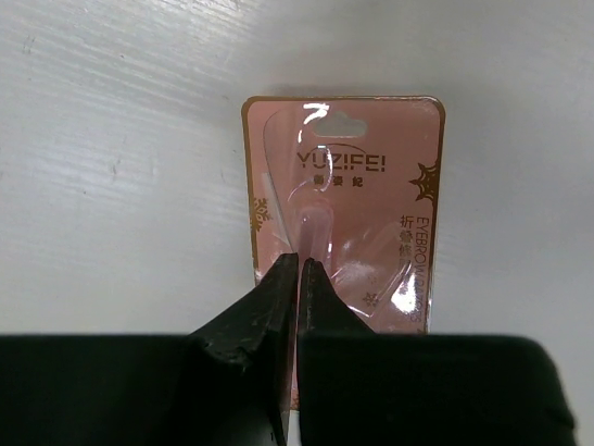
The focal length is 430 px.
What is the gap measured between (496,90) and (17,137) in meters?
0.20

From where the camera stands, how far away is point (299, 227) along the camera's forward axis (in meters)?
0.15

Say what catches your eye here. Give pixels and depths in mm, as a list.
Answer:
- pink palette [344, 195]: 147 mm

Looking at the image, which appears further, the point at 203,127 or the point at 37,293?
the point at 37,293

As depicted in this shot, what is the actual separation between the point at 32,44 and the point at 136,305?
0.411ft

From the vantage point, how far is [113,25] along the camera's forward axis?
0.16 metres

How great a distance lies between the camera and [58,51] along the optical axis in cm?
16.3

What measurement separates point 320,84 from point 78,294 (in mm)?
157

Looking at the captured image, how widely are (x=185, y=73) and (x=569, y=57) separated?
0.16 meters

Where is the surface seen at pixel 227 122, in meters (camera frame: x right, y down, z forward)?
(-0.029, -0.042, 0.177)

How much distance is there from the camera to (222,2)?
0.16m

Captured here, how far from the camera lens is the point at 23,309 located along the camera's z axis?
0.22 m

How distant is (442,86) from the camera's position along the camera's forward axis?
17.2cm

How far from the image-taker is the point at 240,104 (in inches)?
6.85

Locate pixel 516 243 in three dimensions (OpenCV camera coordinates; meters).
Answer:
(0.111, 0.010, 0.210)

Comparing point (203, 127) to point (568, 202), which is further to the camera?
point (568, 202)

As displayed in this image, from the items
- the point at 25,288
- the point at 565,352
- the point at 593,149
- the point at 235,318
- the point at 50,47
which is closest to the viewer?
the point at 235,318

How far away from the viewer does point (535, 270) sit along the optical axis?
219 millimetres
